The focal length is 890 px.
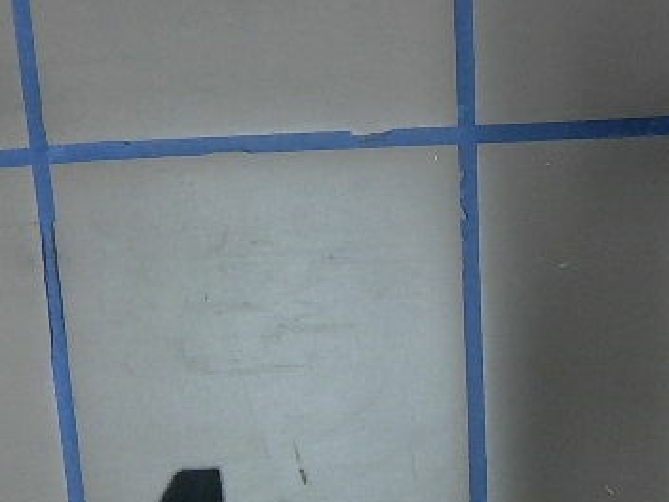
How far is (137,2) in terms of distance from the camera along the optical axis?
1.615 ft

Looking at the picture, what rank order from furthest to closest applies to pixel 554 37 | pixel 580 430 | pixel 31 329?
pixel 31 329 > pixel 580 430 > pixel 554 37

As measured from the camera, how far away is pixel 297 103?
487mm

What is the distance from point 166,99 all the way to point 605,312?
0.876 feet

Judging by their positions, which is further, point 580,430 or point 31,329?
point 31,329

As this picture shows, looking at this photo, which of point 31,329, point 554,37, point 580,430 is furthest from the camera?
point 31,329

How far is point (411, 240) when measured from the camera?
489 mm

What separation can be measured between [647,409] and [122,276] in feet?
1.000

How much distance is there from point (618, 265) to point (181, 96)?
0.255m

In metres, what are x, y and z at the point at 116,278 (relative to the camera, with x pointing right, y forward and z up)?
(-0.122, 0.518, -0.016)

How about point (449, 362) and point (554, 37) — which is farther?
point (449, 362)

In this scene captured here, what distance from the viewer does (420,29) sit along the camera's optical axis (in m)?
0.471

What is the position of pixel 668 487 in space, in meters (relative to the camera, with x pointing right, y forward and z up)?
(0.189, 0.488, -0.135)

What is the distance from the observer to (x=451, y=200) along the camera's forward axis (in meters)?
0.482

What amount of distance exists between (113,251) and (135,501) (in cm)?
14.9

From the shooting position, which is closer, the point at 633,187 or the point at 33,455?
the point at 633,187

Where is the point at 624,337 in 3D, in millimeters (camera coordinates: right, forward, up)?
(160, 478, -48)

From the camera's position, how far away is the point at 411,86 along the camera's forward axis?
1.562ft

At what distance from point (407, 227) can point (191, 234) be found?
0.398ft

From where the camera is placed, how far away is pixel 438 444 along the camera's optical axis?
504 millimetres

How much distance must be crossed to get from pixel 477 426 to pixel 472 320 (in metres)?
0.062

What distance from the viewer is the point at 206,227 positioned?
506 millimetres

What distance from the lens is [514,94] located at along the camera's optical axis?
0.468 meters
